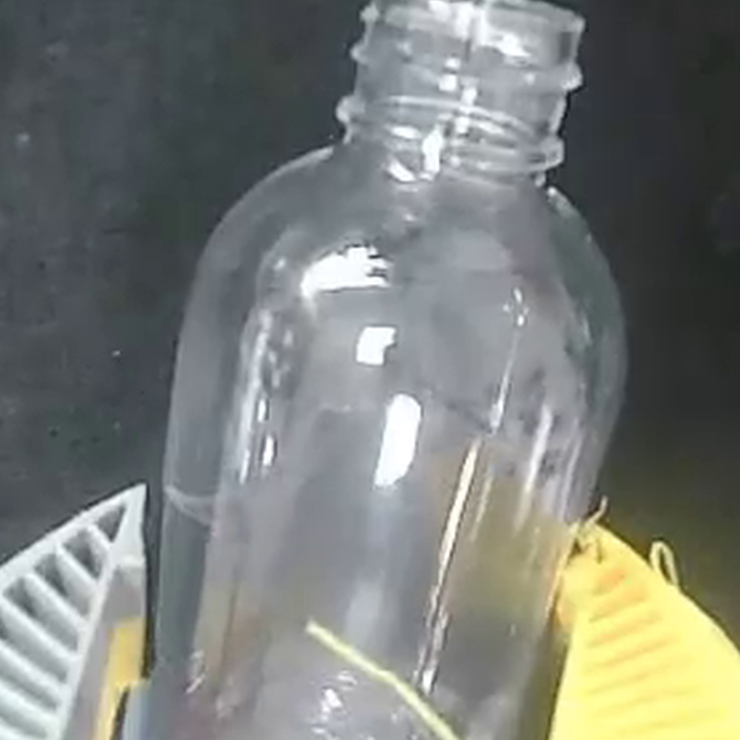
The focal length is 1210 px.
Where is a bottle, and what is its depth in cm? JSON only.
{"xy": [400, 371], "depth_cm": 9.9}
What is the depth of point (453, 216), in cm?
10.1
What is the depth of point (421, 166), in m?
0.101
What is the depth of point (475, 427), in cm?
10.0
